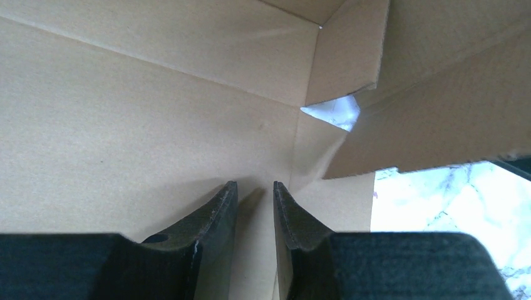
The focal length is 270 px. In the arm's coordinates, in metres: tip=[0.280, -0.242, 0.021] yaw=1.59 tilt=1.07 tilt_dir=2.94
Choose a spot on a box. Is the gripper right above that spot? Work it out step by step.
Box: at (157, 89)
Spot straight below the gripper: (248, 188)
Offset right in the picture ≈ -0.053 m
Offset up in the picture ≈ 0.054 m
Picture right, in the arm's axes = (cos(yaw), sin(yaw)) = (cos(1.59), sin(1.59)) = (-0.019, 1.000)
Picture up, in the arm's axes = (-sin(yaw), cos(yaw)) = (-1.000, -0.019)
Move = offset right × picture right + offset up × picture up = -0.053 × (-0.019, 1.000) + 0.054 × (-1.000, -0.019) = (-0.053, -0.054) m
Goal = tip + move = (0.280, -0.242) + (-0.053, -0.054) = (0.227, -0.296) m
Distance to move = √((-0.053)² + (-0.054)²) = 0.076 m
Lined up (within 0.02 m)? 0.076 ≥ 0.02, so no
